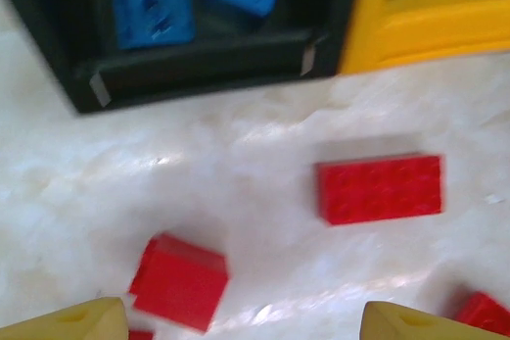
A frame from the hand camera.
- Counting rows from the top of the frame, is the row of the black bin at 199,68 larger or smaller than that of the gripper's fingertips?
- Smaller.
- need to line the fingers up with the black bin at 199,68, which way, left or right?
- Left.
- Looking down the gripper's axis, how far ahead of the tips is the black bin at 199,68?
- 9.8 cm.
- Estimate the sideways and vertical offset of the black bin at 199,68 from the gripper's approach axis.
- Left by 1.9 cm / up by 4.2 cm.
